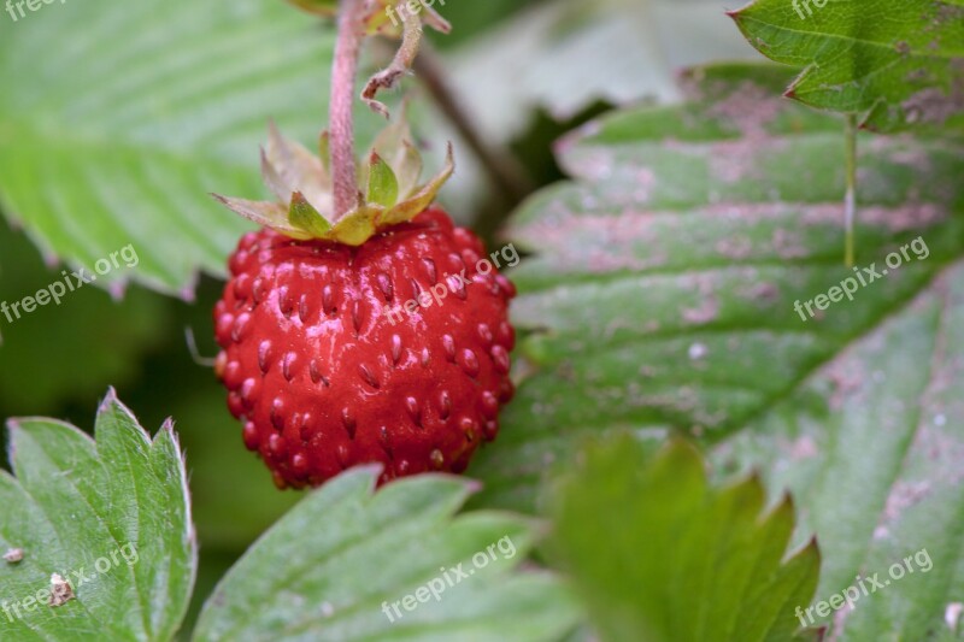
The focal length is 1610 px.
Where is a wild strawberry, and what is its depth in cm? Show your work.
Pixel: (362, 329)
Endpoints: (272, 131), (410, 473)
Size in the image = √((410 - 272)² + (473 - 131)²) = 369 px
Real size ≈ 1.6 cm
Distance = focal length · real size / size in the image = 1610 · 1.6 / 369 = 7.0 cm
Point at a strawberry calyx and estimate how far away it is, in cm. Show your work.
Pixel: (317, 188)
Endpoints: (218, 200), (450, 176)
Size in the image = √((450 - 218)² + (200 - 176)²) = 233 px
Real size ≈ 1.1 cm
Distance = focal length · real size / size in the image = 1610 · 1.1 / 233 = 7.6 cm
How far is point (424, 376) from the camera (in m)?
0.07
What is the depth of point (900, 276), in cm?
8.6
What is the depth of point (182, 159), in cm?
10.2
